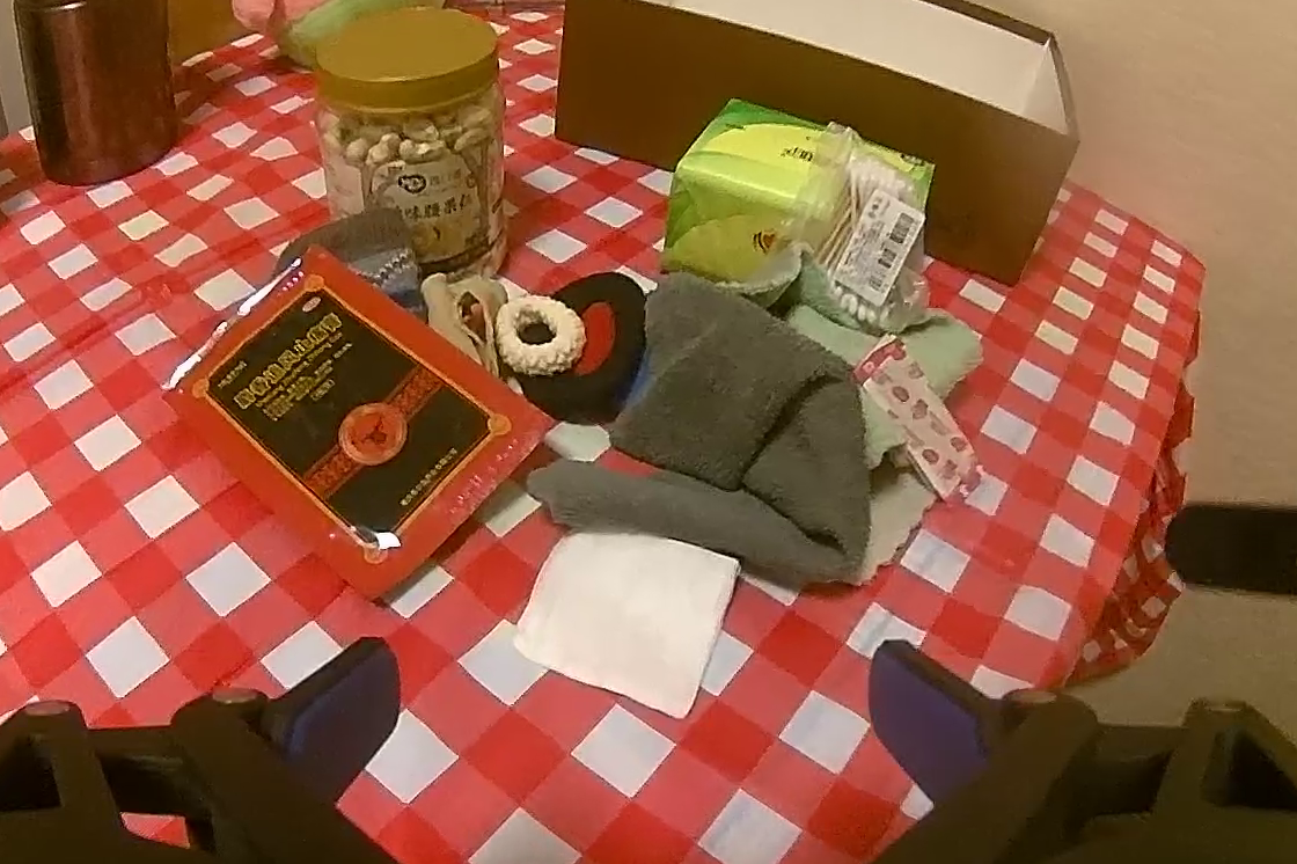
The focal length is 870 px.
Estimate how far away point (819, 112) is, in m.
0.502
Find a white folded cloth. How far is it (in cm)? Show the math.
Pixel: (629, 617)
Edges: (539, 576), (715, 643)
Size in the image = sqrt((715 - 539)^2 + (643 - 576)^2) = 188 px
Actual size ≈ 7.4 cm
Distance from the camera = focal length * actual size / size in the image = 870 * 7.4 / 188 = 34.2 cm
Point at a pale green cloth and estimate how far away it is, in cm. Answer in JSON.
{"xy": [924, 357], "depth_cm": 40.0}
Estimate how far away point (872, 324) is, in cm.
40.9
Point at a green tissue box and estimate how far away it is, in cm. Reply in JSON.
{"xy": [774, 195], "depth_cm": 42.6}
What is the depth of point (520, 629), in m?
0.321
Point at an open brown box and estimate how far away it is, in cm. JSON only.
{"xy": [820, 90], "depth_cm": 49.2}
